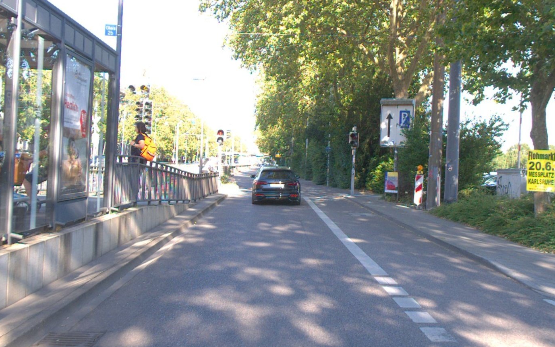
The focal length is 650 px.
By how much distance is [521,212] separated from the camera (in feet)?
50.3

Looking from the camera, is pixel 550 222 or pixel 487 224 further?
pixel 487 224

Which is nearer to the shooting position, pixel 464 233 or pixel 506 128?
pixel 464 233

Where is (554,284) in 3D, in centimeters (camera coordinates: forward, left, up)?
(894, -383, -145)

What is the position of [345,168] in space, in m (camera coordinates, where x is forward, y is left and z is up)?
(42.48, -4.47, 0.31)

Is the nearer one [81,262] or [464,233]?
[81,262]

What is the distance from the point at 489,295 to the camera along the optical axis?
815 centimetres

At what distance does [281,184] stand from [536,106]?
35.7 feet

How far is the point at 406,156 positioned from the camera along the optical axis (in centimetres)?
2663

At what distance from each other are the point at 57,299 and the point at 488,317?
15.3ft

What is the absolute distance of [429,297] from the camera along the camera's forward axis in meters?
7.94

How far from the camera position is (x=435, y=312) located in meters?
7.28

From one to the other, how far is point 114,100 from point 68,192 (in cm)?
269

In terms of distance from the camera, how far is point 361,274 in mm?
9759

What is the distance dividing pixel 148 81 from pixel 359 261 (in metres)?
21.1

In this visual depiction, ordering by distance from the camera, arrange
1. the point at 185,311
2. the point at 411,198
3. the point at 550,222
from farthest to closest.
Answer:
the point at 411,198 > the point at 550,222 > the point at 185,311

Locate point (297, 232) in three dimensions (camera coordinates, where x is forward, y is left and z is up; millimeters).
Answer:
(15701, -476, -1349)

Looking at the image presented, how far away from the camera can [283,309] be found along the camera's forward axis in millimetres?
7264

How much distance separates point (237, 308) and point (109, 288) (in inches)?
75.8

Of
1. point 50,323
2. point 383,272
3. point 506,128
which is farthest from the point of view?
point 506,128

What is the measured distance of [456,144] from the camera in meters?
22.3

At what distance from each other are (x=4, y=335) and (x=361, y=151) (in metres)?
37.1

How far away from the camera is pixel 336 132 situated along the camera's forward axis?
149 feet
